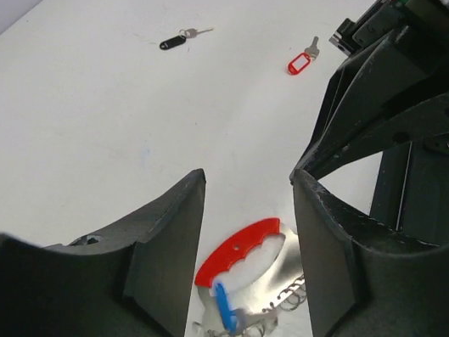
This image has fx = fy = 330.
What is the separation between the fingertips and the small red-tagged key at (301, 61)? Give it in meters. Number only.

0.423

